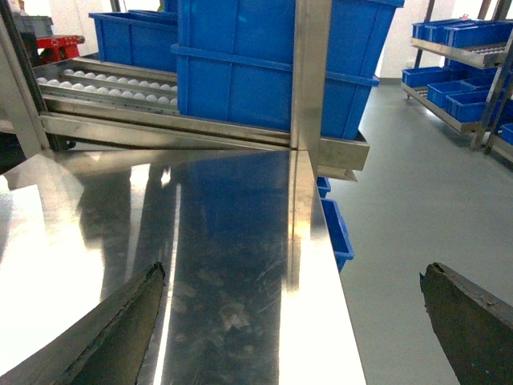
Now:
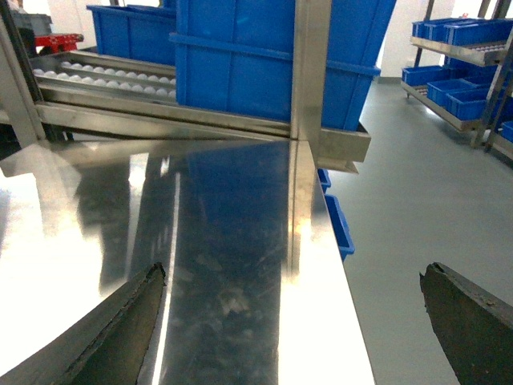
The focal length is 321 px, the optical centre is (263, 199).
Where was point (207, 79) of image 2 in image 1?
[208, 89]
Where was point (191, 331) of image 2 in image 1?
[193, 348]
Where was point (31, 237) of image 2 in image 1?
[38, 251]
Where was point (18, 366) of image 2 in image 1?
on the gripper
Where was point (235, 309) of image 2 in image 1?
[236, 325]
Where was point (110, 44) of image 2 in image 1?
[112, 50]
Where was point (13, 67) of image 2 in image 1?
[18, 79]
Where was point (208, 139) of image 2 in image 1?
[209, 149]
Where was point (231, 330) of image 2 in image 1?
[232, 346]
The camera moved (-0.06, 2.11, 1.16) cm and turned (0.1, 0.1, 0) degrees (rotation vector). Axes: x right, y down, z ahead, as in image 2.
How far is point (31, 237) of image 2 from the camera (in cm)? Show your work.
In image 1: (38, 251)
Lens distortion: small
With the camera's turn undone = (38, 251) rotated by (-0.1, -0.1, 0) degrees = (37, 252)
Shift in y = 252 - 237 = 15 px
Pixels from centre = 252 - 199 = 53 px
Depth = (focal length * move down - pixels from centre * move ahead) / shift = (321 * 2.11 - 53 * 1.16) / 15 = (677.31 - 61.48) / 15 = 615.83 / 15 = 41.1 cm
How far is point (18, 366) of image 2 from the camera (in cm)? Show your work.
In image 1: it moves with the camera, so can't triangulate
Depth ≈ 6.3 cm
